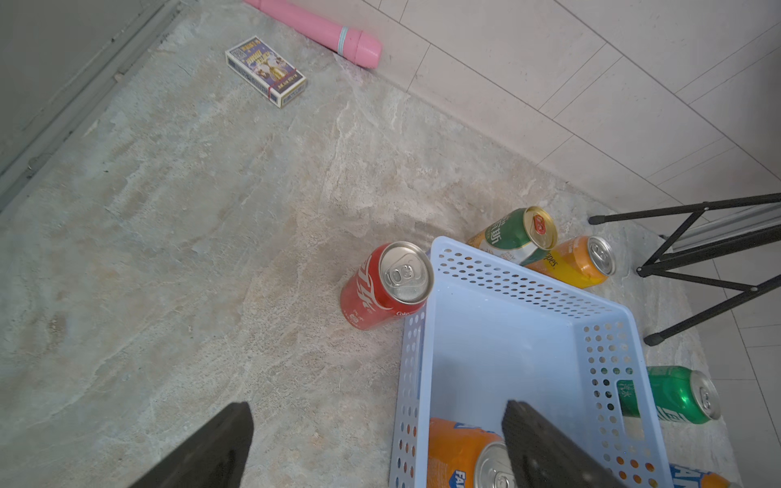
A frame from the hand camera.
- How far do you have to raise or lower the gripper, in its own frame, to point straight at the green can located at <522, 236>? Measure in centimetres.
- Down by 3.7cm.
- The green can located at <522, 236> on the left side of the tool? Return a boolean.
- False
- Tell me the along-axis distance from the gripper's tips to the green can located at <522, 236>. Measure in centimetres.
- About 23.2cm.
